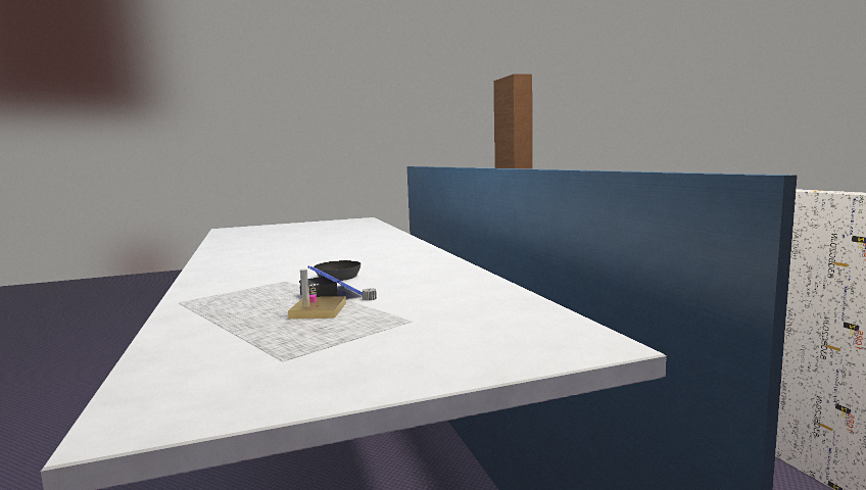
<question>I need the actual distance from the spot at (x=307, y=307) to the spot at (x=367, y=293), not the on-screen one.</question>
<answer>about 4.5 inches</answer>
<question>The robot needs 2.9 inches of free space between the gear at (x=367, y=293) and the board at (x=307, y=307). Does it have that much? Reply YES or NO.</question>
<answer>NO</answer>
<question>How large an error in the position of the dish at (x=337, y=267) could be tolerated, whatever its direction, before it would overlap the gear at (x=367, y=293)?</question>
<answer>about 5.5 inches</answer>
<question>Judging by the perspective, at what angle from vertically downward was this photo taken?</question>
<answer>about 80 deg</answer>
